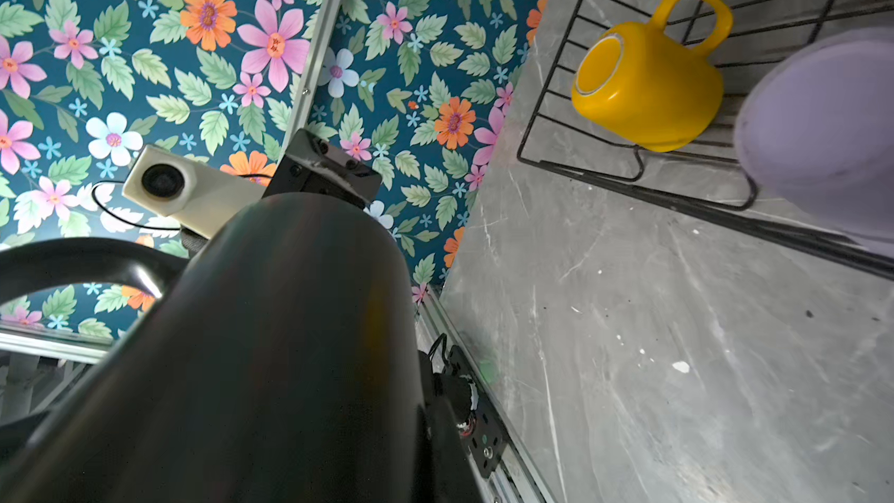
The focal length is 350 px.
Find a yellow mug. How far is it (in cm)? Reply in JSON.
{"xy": [649, 84], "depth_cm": 28.4}
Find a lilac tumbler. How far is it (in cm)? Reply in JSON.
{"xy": [824, 138], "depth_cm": 13.5}
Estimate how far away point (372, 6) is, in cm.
70.0
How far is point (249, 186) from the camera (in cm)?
26.1
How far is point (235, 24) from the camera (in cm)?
66.0
